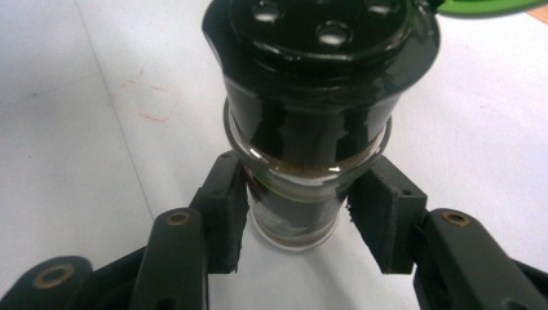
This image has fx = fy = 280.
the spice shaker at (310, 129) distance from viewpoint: 0.043 meters
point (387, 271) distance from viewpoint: 0.074 meters
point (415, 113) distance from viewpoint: 0.166 meters
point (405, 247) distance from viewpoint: 0.071 meters
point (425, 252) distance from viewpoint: 0.065 meters
